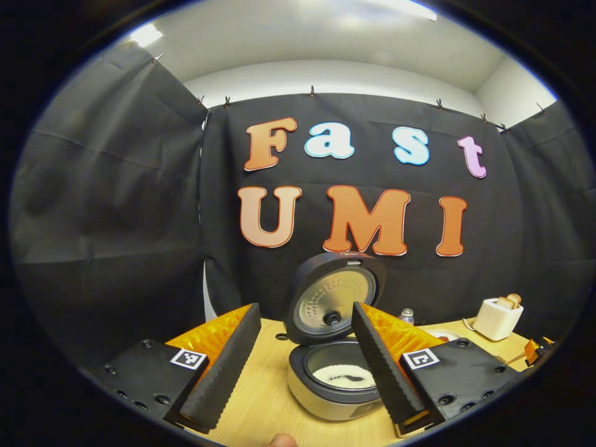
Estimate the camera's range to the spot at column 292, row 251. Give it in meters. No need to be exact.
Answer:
0.87 m.
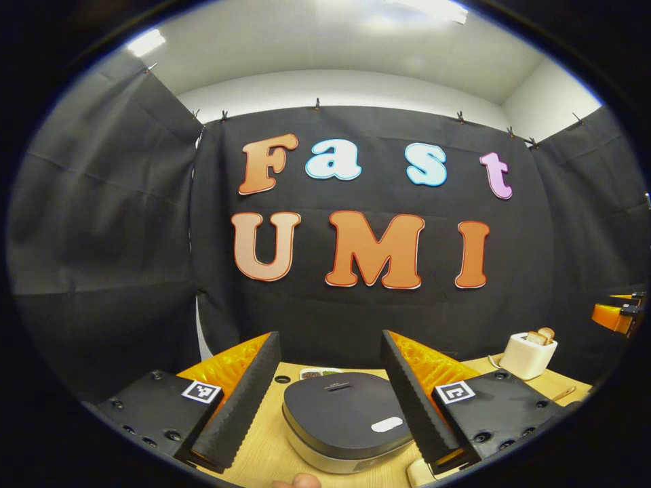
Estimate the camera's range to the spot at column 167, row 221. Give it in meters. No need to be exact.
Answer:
0.78 m.
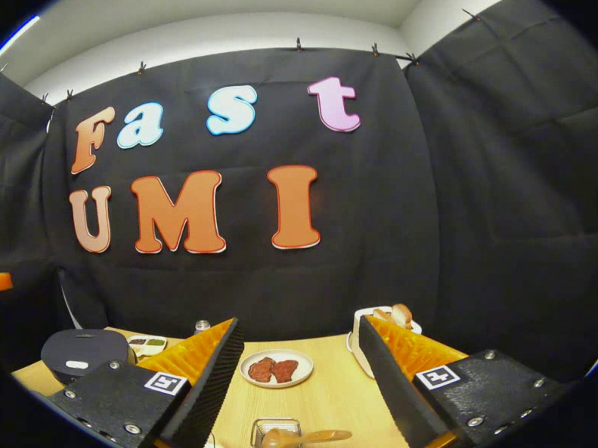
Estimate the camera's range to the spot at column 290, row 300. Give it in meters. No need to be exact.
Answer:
0.81 m.
